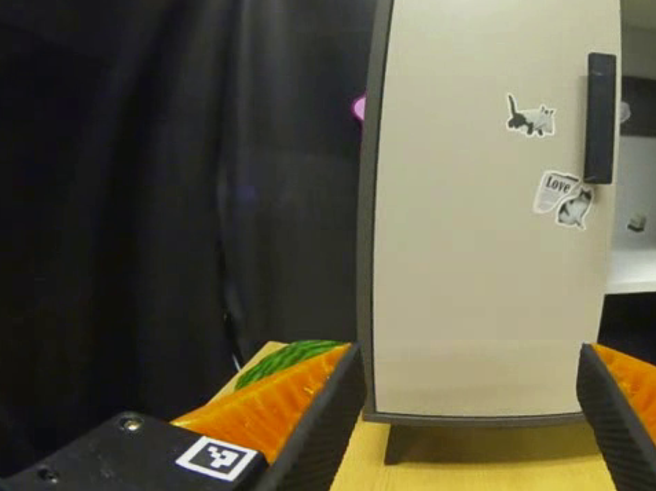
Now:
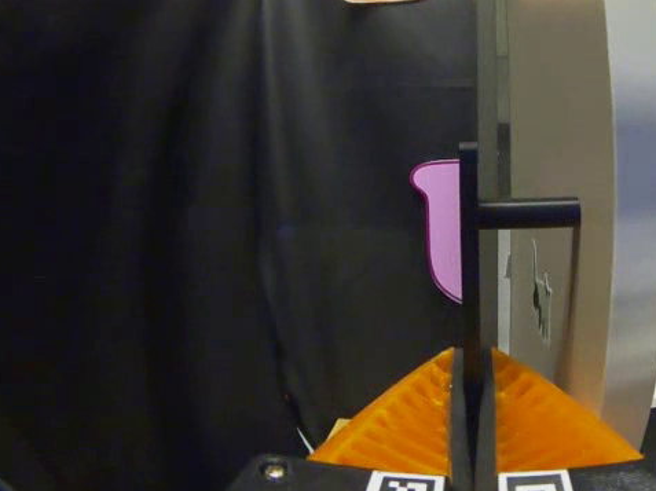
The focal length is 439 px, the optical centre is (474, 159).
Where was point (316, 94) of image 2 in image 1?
[282, 37]
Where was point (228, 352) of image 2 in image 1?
[178, 255]
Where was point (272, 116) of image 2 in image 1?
[243, 54]
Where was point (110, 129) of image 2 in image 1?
[112, 40]
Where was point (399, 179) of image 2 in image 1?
[343, 110]
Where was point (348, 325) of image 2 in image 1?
[287, 243]
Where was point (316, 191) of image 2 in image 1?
[272, 119]
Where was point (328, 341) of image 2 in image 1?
[268, 258]
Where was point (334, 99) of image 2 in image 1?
[296, 42]
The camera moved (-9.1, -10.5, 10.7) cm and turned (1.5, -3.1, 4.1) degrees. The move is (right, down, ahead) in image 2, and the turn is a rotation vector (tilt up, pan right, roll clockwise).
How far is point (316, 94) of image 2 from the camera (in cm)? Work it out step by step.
Same point in image 1: (282, 37)
Lens distortion: too large to triangulate
Depth by eye ≈ 72.9 cm
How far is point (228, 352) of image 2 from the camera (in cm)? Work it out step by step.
Same point in image 1: (178, 255)
Lens distortion: too large to triangulate
Depth by eye ≈ 58.1 cm
